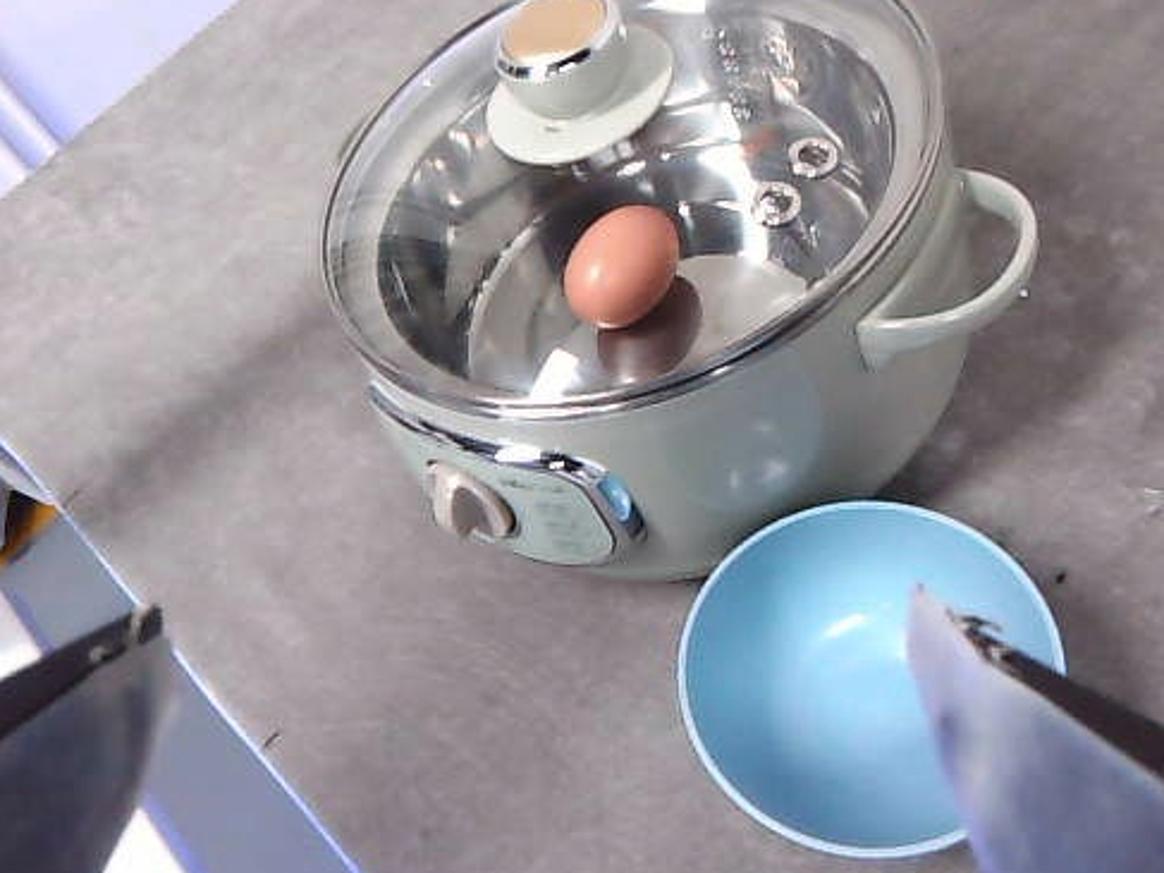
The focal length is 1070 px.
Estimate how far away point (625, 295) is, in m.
0.447
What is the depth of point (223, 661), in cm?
50.7
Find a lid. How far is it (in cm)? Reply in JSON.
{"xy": [742, 89], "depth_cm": 45.1}
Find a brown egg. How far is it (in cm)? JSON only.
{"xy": [620, 269], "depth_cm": 44.4}
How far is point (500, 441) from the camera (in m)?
0.366
